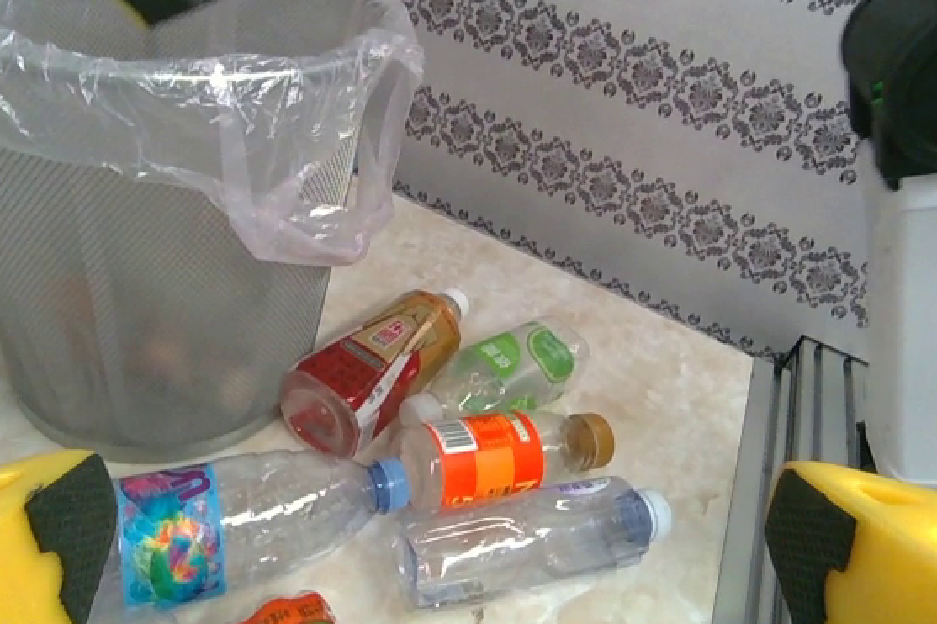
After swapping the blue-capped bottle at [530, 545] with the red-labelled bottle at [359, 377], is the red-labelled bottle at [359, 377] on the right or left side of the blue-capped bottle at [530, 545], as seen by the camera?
Right

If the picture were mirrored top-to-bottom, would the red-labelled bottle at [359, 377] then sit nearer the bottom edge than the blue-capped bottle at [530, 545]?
Yes

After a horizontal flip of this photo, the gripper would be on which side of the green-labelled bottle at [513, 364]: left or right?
Right

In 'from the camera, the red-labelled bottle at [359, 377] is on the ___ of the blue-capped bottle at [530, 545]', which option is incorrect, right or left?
Right

